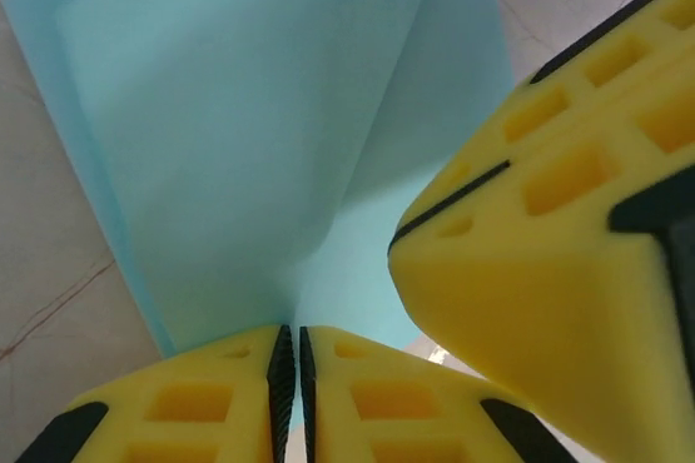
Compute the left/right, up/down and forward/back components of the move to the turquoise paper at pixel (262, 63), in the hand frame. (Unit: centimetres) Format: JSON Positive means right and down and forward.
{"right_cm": -0.5, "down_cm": -5.1, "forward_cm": 1.6}
